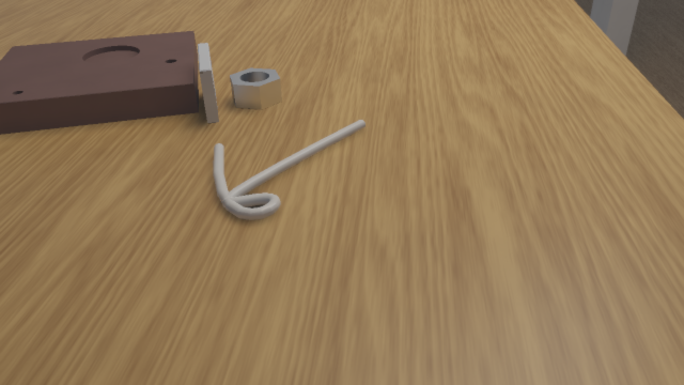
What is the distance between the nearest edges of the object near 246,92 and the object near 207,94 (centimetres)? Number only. 1.4
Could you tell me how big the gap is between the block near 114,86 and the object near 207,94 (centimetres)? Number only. 0.6
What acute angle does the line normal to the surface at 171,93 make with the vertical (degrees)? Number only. 90
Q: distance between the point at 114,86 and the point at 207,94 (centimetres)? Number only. 7.9
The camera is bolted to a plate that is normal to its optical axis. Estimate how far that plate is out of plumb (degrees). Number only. 32
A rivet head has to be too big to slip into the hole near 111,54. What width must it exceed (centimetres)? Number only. 5.0
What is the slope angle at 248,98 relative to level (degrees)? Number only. 90
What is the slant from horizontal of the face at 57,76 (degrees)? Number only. 0
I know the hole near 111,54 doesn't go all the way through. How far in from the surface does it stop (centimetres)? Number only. 0.5
